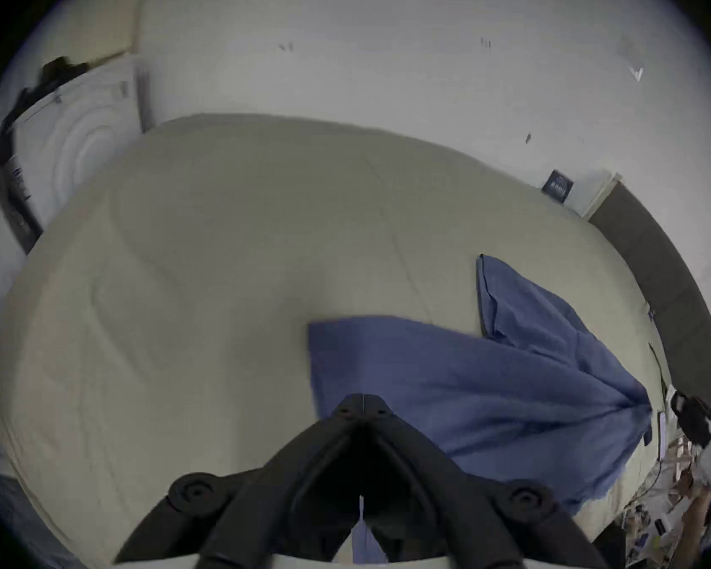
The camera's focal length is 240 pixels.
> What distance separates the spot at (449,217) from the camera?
About 41cm
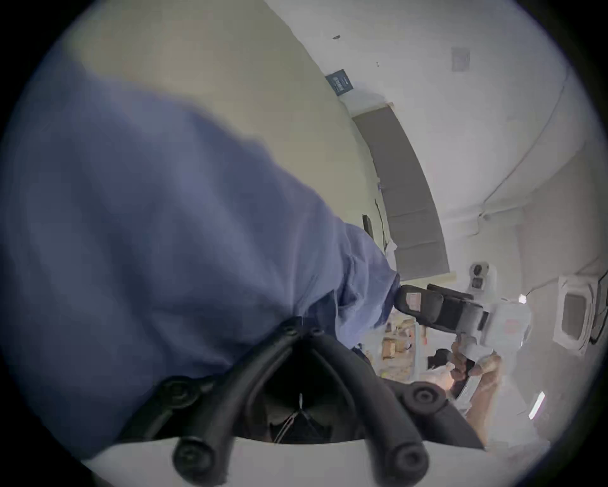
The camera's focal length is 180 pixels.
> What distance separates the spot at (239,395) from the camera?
About 5cm
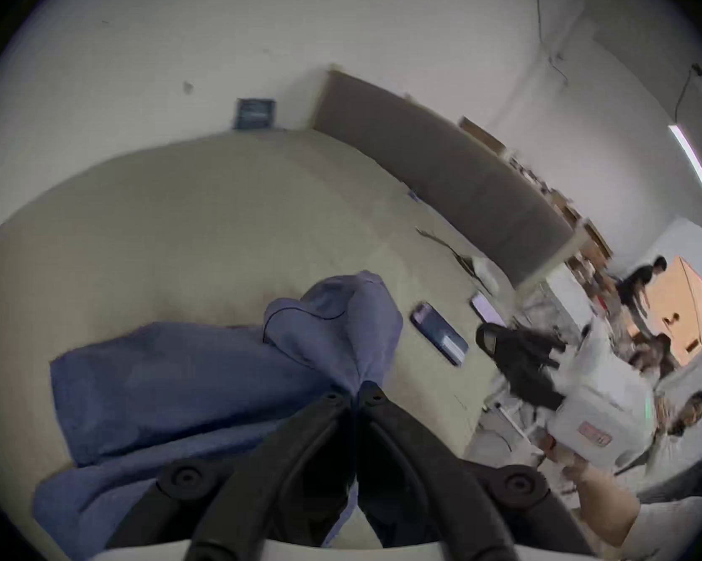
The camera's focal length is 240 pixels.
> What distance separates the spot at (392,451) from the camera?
About 6cm
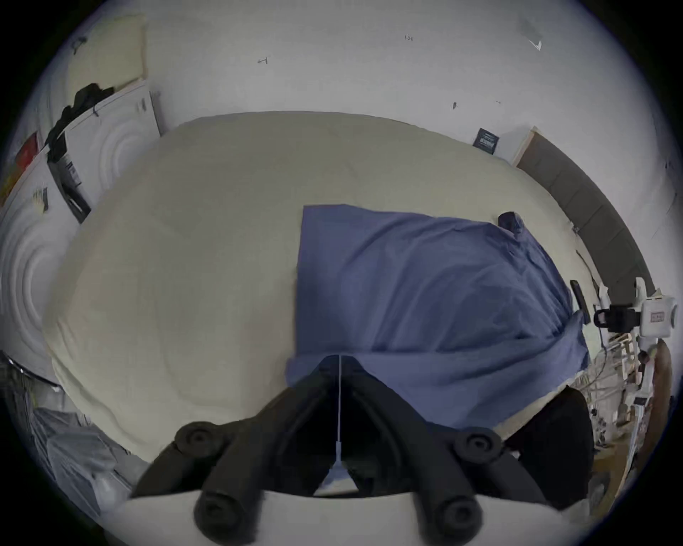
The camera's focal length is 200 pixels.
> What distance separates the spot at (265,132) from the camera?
About 50cm
